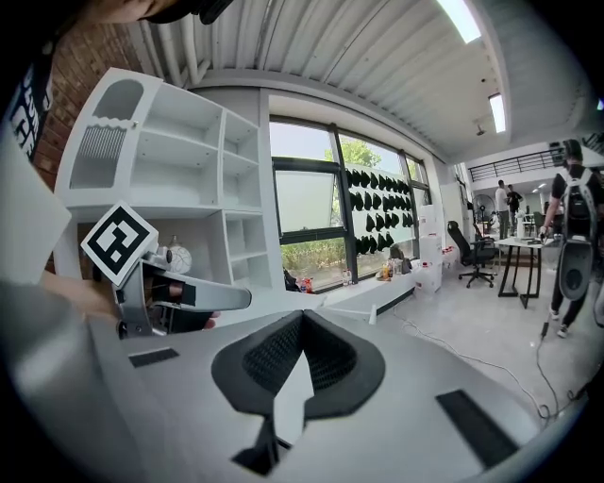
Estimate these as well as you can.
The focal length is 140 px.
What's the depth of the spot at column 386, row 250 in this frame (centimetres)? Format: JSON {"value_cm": 205.9}
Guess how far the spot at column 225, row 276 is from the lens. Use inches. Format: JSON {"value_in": 26.9}
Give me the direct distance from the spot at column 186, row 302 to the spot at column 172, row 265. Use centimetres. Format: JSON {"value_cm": 57.3}
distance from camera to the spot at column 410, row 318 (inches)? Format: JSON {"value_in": 52.4}
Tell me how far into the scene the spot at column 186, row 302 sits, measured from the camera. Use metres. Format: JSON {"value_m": 0.112}
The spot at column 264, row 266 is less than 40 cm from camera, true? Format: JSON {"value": false}
